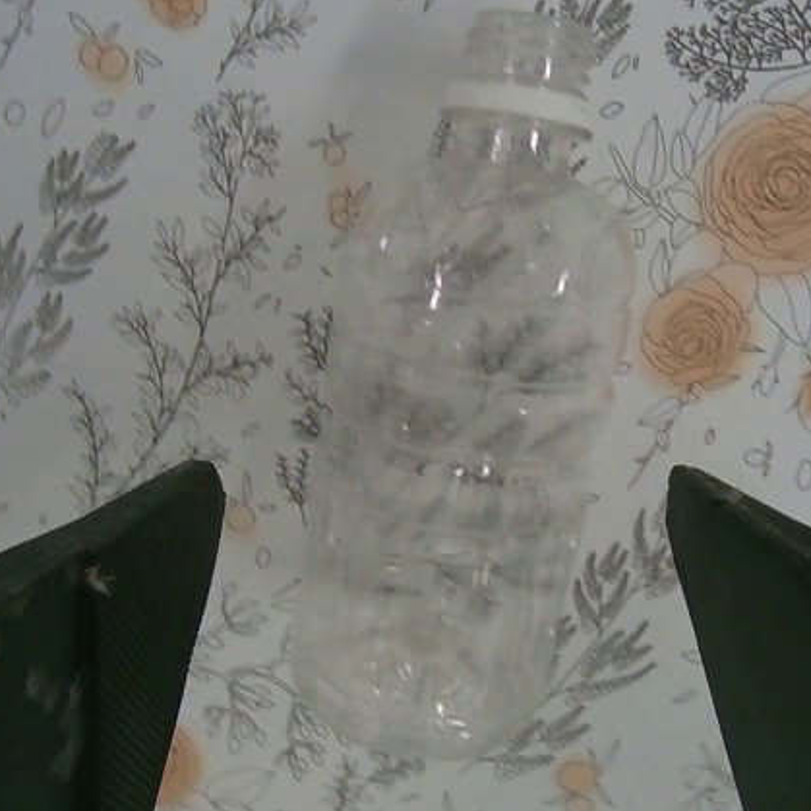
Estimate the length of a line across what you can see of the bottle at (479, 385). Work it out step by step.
True size ≈ 7.9 cm
Endpoints: (327, 364), (611, 404)
Size in pixels = √((611 − 327)² + (404 − 364)²) = 287 px
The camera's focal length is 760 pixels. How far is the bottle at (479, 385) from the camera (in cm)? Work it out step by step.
Distance from the camera = focal length × true size / size in pixels = 760 × 7.9 / 287 = 20.9 cm
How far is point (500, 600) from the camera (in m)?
0.222
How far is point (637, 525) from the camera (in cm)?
21.2
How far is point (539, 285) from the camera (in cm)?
20.0
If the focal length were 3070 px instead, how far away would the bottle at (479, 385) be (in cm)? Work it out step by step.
Distance from the camera = focal length × true size / size in pixels = 3070 × 7.9 / 287 = 84.5 cm
